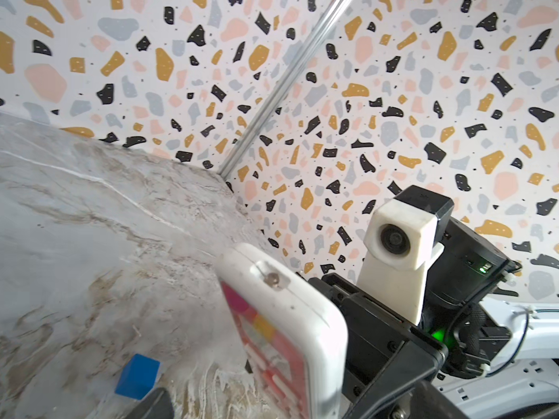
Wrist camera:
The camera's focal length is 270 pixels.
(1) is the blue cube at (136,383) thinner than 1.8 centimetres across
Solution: no
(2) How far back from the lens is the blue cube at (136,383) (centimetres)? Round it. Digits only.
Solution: 28
